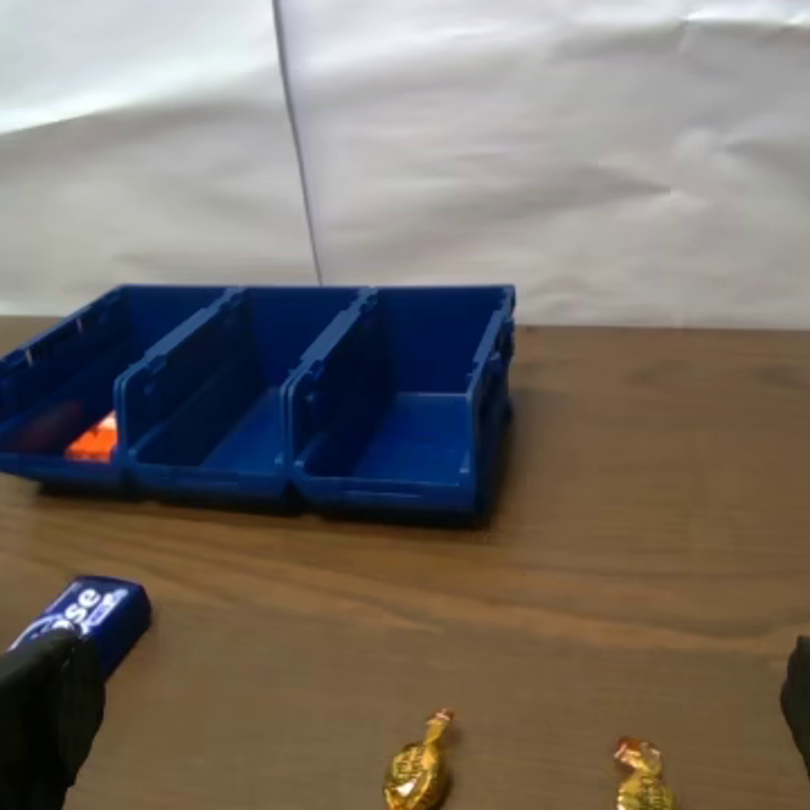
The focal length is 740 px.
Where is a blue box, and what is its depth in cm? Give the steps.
Pixel: (84, 613)
Opposite edges: (55, 601), (127, 656)
Size in the image = √((127 - 55)² + (656 - 601)²) = 91 px
Actual size ≈ 4.0 cm
Distance from the camera = focal length × actual size / size in the image = 740 × 4.0 / 91 = 32.5 cm
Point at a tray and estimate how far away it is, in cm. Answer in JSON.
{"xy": [408, 487], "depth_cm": 37.0}
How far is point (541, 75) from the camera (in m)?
0.504
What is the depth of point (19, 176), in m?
0.652
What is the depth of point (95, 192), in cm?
63.9
